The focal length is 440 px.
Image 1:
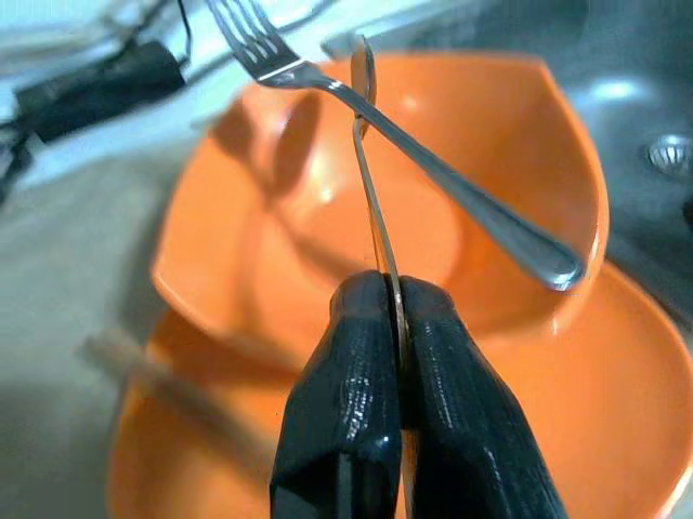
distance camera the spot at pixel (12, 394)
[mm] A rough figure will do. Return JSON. {"answer_mm": 214}
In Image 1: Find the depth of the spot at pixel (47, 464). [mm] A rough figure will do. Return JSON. {"answer_mm": 188}
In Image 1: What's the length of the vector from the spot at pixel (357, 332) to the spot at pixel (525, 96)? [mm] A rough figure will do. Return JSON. {"answer_mm": 195}
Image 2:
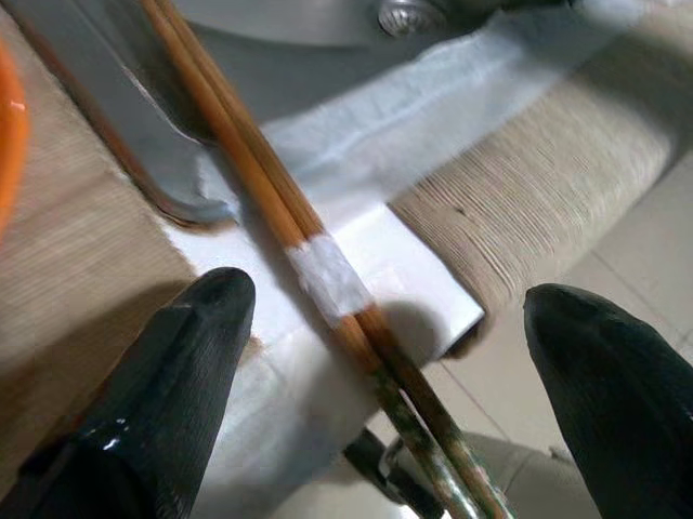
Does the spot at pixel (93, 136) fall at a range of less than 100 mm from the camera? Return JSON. {"answer": false}
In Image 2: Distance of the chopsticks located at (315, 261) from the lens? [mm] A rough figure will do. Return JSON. {"answer_mm": 126}
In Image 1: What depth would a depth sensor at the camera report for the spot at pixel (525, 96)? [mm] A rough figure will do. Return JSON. {"answer_mm": 218}
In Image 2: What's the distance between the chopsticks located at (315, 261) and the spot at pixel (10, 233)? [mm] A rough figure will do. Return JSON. {"answer_mm": 81}
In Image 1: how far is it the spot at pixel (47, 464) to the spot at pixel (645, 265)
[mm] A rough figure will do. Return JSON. {"answer_mm": 298}
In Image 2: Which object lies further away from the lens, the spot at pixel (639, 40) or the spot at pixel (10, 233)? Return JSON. {"answer": "spot at pixel (639, 40)"}
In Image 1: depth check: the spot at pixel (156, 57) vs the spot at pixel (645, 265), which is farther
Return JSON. {"answer": "spot at pixel (156, 57)"}
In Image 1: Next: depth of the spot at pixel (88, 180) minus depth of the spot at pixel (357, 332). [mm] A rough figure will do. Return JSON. {"answer_mm": 255}
